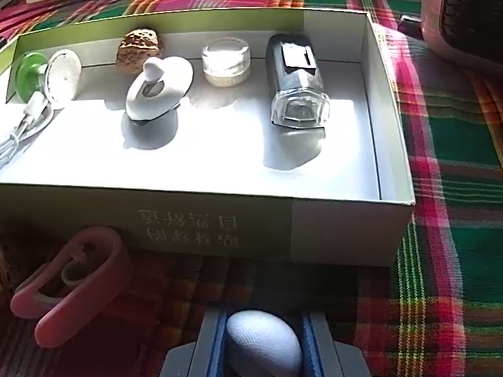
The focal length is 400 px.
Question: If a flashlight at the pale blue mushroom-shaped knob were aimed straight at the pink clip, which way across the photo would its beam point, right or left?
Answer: left

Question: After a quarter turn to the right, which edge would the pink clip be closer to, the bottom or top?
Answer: top

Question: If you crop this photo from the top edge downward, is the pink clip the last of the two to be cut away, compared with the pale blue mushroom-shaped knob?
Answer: no

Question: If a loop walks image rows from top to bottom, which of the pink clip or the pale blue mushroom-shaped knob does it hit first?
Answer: the pink clip

